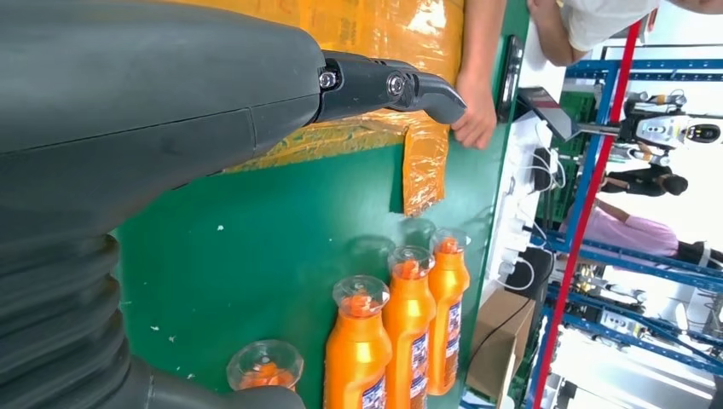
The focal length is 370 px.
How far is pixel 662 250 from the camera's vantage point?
219.4 cm

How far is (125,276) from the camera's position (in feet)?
0.747
